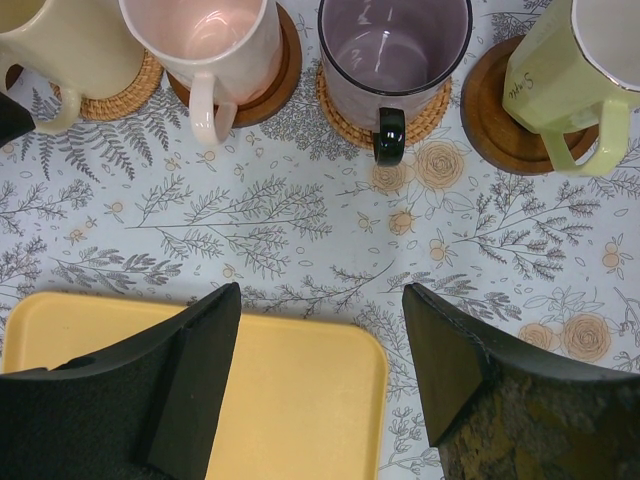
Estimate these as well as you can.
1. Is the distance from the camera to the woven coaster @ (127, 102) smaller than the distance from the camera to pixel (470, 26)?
No.
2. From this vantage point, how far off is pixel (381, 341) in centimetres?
31.5 cm.
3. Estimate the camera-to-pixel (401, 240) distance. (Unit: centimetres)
It's roughly 31.5 cm from the lens.
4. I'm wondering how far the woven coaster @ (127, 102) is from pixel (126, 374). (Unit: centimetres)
The distance is about 31.0 cm.
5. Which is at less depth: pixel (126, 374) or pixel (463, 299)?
Pixel (126, 374) is closer.
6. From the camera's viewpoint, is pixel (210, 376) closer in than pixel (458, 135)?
Yes.
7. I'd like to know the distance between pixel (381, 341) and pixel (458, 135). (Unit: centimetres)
17.7 cm or so.
